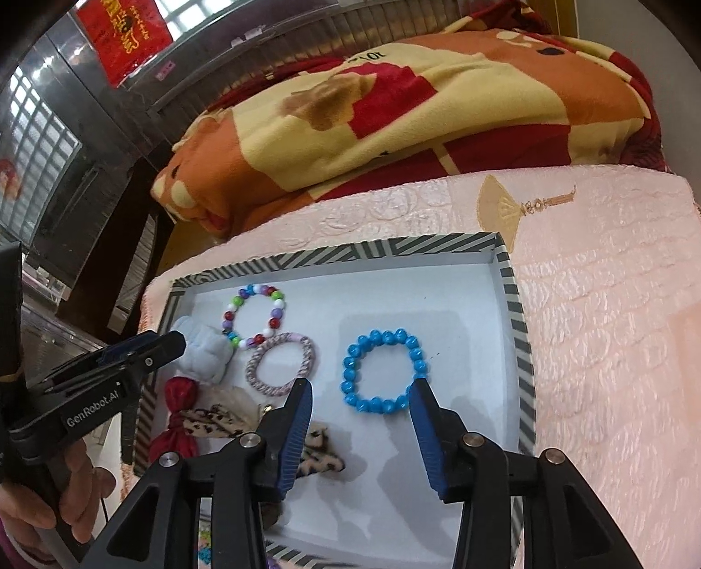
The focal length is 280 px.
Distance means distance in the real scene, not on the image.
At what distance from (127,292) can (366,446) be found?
0.488 meters

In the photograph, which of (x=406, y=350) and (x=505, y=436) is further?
(x=406, y=350)

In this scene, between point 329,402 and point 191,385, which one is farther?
point 191,385

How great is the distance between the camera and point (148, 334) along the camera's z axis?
0.179 meters

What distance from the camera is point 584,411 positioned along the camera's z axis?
125 mm

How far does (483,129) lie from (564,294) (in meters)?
0.159

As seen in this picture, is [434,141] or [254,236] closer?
[434,141]

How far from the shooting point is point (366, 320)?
0.211 meters

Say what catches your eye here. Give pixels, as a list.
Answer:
- multicoloured bead bracelet (229,317)
- blue bead bracelet (351,370)
- pink mat (604,334)
- pink woven ring (308,357)

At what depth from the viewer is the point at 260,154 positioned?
0.224 metres

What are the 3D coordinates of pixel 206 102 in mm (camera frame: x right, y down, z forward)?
(-281, -367, 414)

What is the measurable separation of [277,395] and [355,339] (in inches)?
2.97

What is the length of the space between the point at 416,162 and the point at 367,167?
4.7cm

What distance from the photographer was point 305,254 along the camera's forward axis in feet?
0.731

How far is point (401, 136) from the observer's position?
8.59 inches

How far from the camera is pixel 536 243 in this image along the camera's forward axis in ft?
0.646

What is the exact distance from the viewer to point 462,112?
190 millimetres

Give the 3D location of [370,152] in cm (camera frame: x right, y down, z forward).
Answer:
(1.7, -11.8, 23.0)
